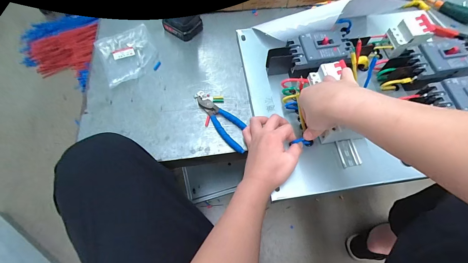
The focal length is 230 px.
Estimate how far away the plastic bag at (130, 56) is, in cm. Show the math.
Edge pixels: (102, 65), (154, 46)
Physical size parallel to the image plane ≈ 14.1 cm
Apparent size = √((154 - 102)² + (65 - 46)²) = 55 px
Depth = focal length × physical size / apparent size = 230 × 14.1 / 55 = 59.0 cm
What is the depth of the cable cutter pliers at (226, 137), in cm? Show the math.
Edge pixels: (198, 103), (244, 150)
Physical size parallel to the image plane ≈ 14.1 cm
Apparent size = √((244 - 198)² + (150 - 103)²) = 66 px
Depth = focal length × physical size / apparent size = 230 × 14.1 / 66 = 49.1 cm
